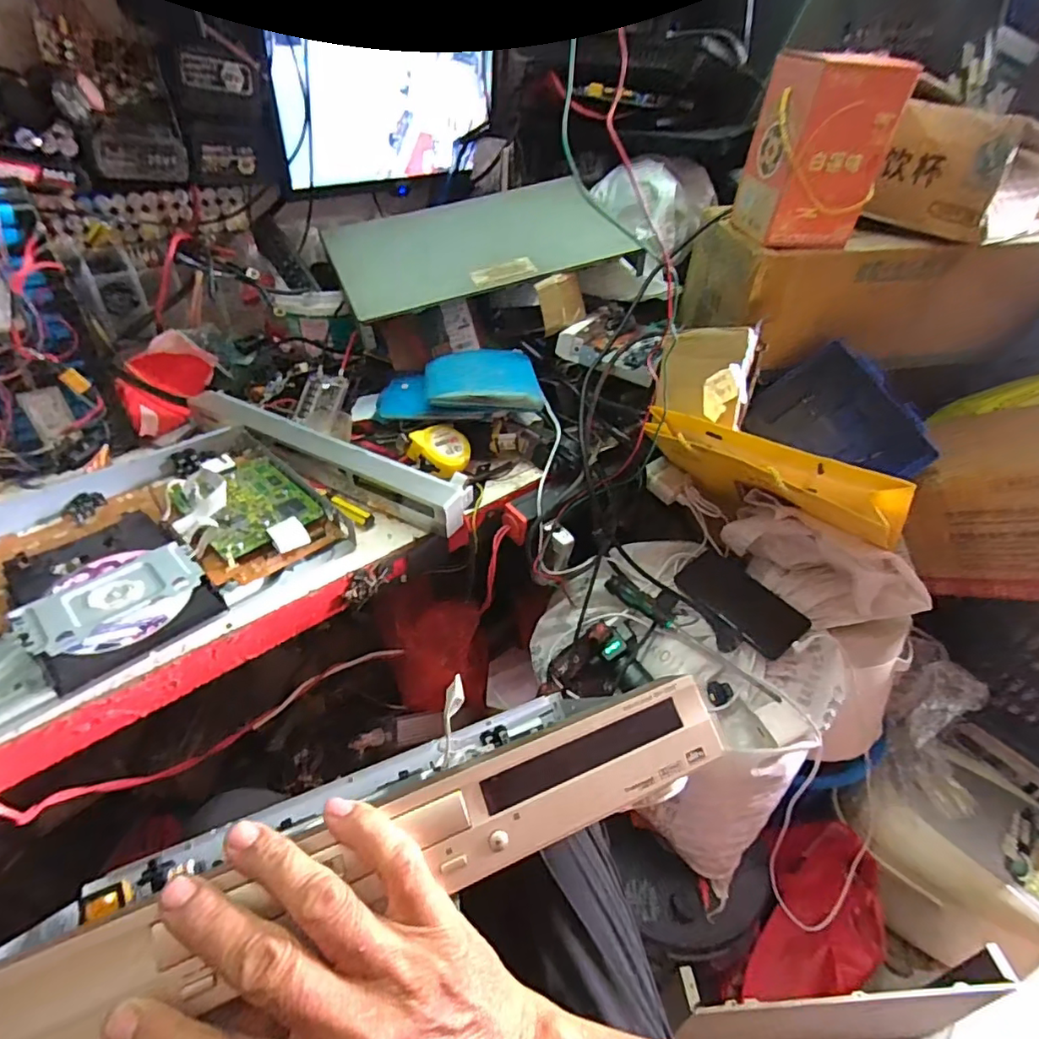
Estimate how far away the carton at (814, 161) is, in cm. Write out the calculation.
Endpoints: (849, 53), (790, 248)
Physical span ≈ 24.5 cm
Apparent span = √((849 − 790)² + (248 − 53)²) = 204 px
Focal length ≈ 560 px
Distance from the camera = focal length × physical span ÷ apparent span = 560 × 24.5 ÷ 204 = 67.3 cm
